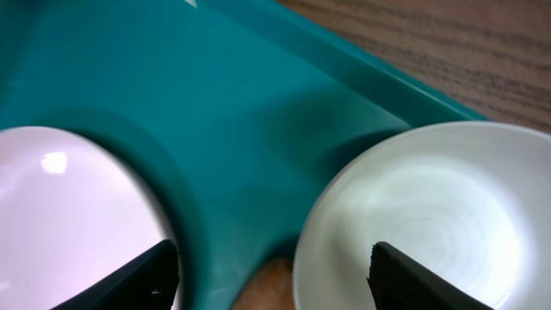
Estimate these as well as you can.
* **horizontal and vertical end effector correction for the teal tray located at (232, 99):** Left 2.4 cm and up 3.2 cm
